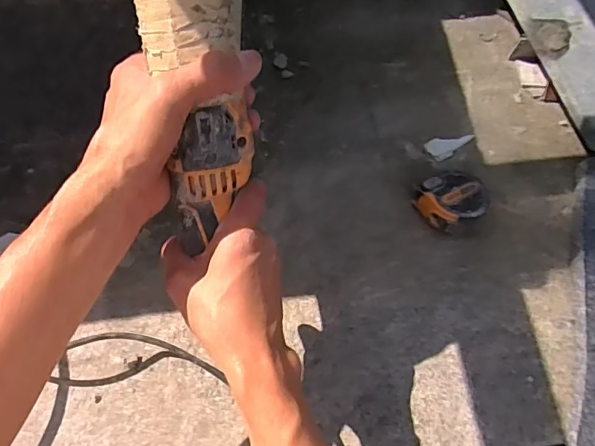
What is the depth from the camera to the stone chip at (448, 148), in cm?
61.8
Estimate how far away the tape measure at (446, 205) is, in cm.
56.8
